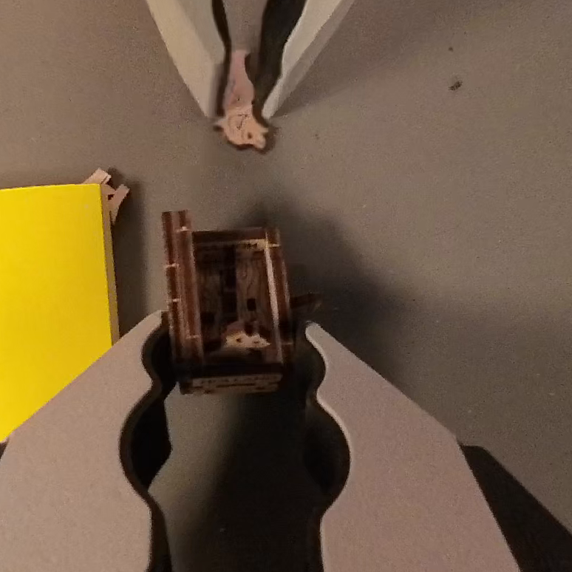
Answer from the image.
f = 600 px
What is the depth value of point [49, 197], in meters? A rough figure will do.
0.15
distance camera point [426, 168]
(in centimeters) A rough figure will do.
18
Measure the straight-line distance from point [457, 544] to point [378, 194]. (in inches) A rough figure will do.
4
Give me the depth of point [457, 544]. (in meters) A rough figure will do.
0.08
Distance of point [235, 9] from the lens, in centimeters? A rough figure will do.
18
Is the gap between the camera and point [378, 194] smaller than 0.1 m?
no
